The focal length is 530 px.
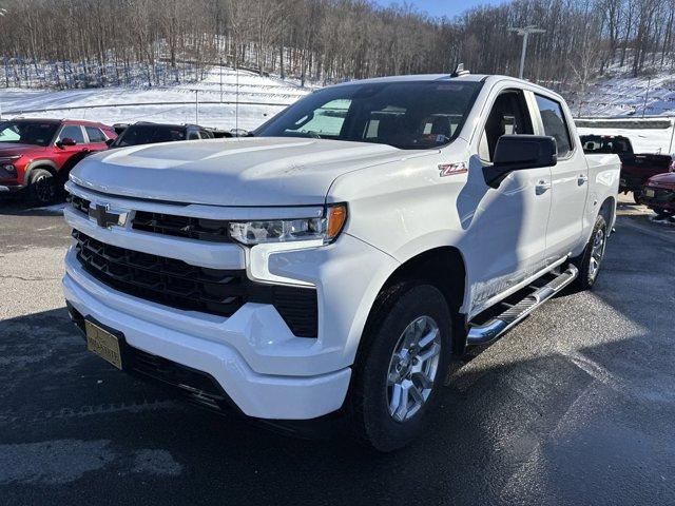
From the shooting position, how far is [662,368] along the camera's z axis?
4.00 m

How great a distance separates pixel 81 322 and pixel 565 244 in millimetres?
3851

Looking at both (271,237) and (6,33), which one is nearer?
(271,237)

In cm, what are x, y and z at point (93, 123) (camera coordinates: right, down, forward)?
(-578, -306, 1252)

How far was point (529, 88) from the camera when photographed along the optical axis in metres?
4.09

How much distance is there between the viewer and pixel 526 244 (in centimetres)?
372

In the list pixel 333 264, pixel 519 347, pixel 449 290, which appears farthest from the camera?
pixel 519 347

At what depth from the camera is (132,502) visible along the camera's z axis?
2.39m

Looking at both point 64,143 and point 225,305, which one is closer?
point 225,305

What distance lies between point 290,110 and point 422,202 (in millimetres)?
2045

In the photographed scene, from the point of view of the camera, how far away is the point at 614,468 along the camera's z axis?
2760mm

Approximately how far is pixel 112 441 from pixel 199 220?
151 centimetres

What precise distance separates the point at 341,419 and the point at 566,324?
3.23m

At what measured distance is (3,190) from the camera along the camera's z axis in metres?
9.84

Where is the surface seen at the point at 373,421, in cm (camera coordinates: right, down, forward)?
(17, 79, 248)

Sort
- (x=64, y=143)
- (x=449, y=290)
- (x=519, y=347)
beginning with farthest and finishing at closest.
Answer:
(x=64, y=143) > (x=519, y=347) > (x=449, y=290)

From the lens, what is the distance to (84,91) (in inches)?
2164

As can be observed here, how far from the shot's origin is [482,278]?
10.4 ft

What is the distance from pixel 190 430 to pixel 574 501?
2.02m

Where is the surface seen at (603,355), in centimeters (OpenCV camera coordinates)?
(213, 82, 422)

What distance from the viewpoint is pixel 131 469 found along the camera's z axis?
2619 millimetres

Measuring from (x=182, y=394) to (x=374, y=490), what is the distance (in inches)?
39.8

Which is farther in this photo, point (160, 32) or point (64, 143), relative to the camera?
point (160, 32)
